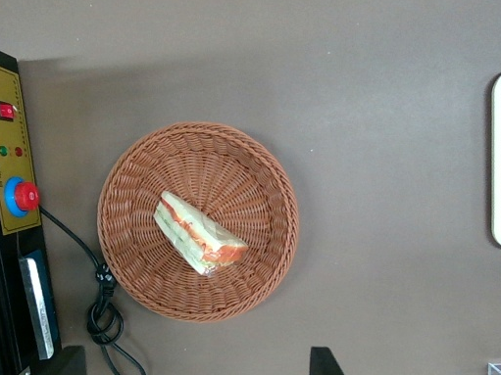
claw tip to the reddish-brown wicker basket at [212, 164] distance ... 43.4 cm.
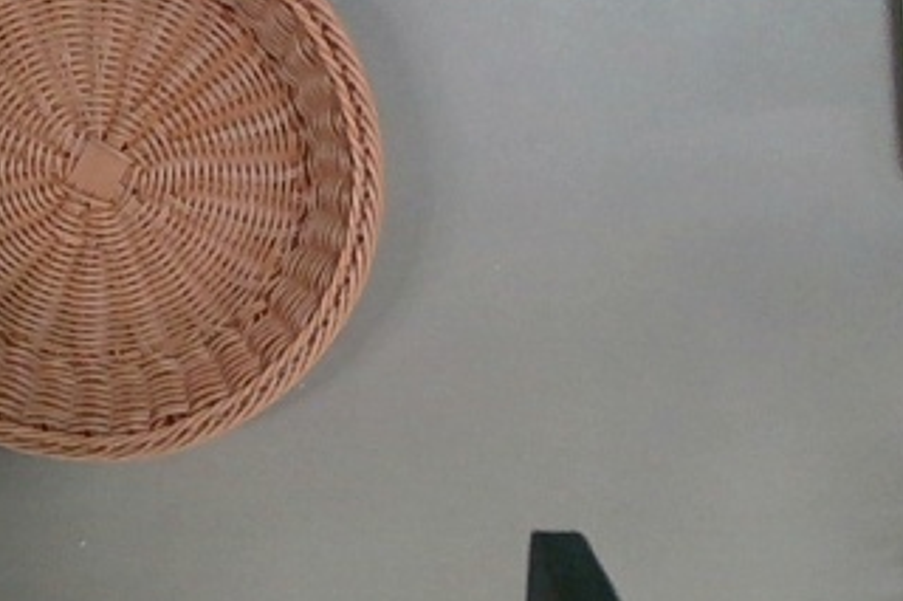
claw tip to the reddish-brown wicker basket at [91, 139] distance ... 43.4 cm.
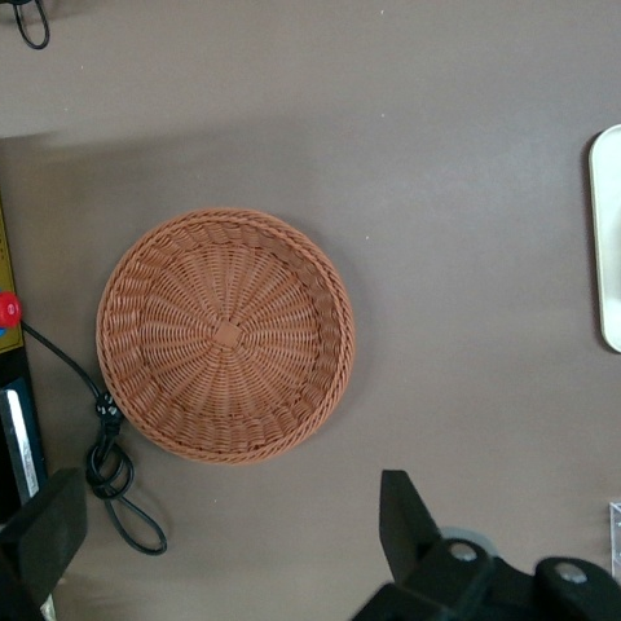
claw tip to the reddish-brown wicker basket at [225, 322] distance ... 44.0 cm.
